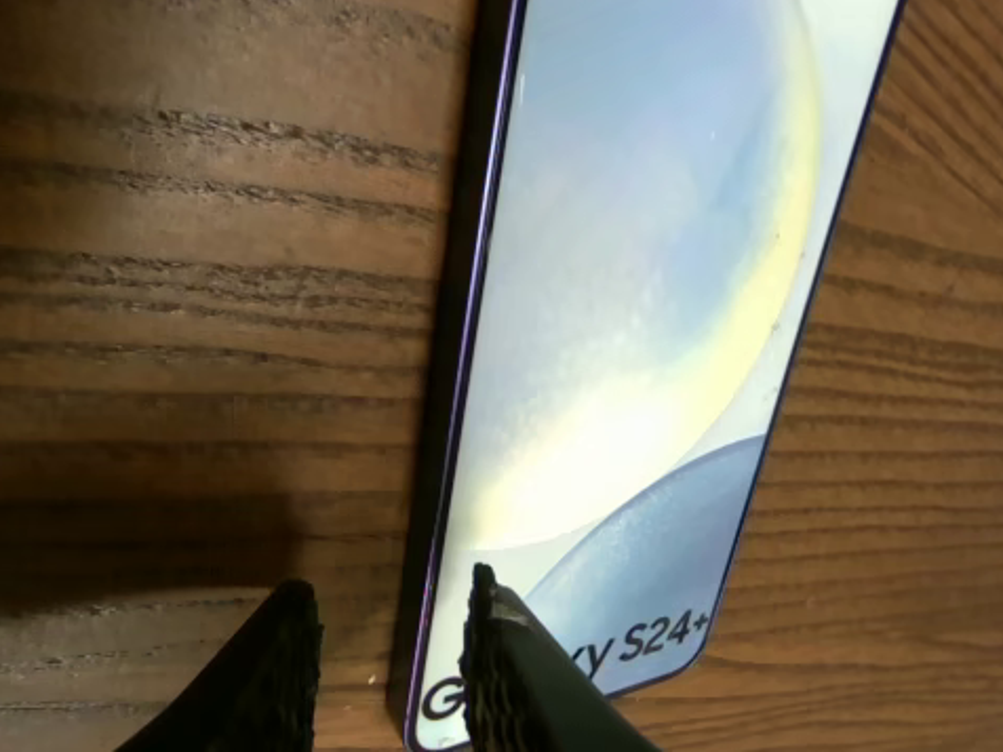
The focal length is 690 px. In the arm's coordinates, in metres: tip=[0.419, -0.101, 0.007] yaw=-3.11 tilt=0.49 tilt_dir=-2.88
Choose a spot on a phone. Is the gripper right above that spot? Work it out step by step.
Phone: at (666, 108)
Spot straight below the gripper: (354, 560)
Gap right in the image ≈ 0.044 m
Gap up in the image ≈ 0.068 m
Image right, in the arm's axes = (cos(yaw), sin(yaw)) = (cos(-3.11), sin(-3.11)) = (-1.000, -0.032)
Image up, in the arm's axes = (-sin(yaw), cos(yaw)) = (0.032, -1.000)
Move = gap right · image right + gap up · image up = 0.044 · (-1.000, -0.032) + 0.068 · (0.032, -1.000) = (-0.042, -0.069) m
Goal = tip + move = (0.419, -0.101) + (-0.042, -0.069) = (0.377, -0.170) m
Length of the move = √((-0.042)² + (-0.069)²) = 0.081 m
Lined up (within 0.02 m)? 0.081 ≥ 0.02, so no
